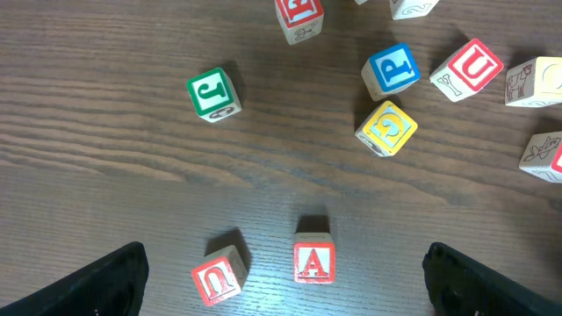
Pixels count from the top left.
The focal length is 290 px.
Query: Where in the image do you see a yellow cube, and how far from the camera (in inches)?
Result: (386, 128), 8 in
